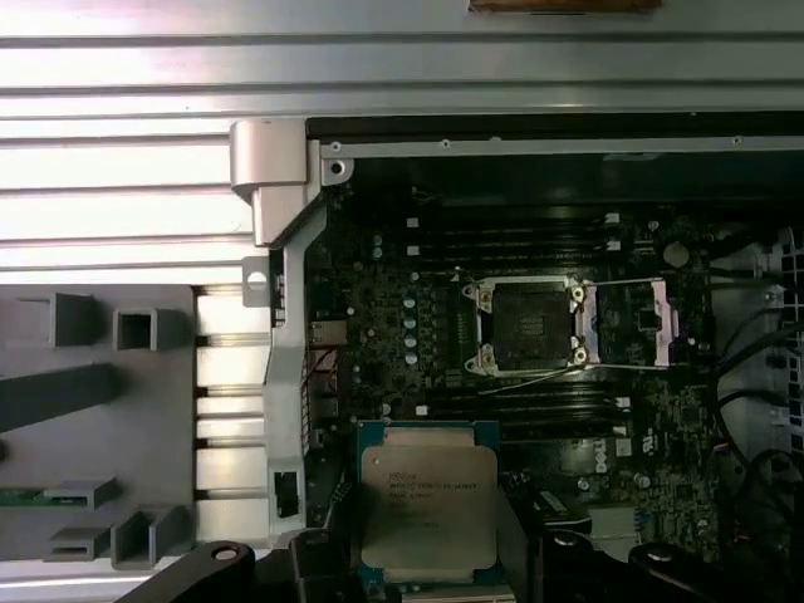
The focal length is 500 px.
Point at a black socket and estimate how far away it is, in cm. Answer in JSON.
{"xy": [521, 324], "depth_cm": 37.4}
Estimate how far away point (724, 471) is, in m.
0.38
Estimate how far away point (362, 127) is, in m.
0.22
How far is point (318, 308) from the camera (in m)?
0.36
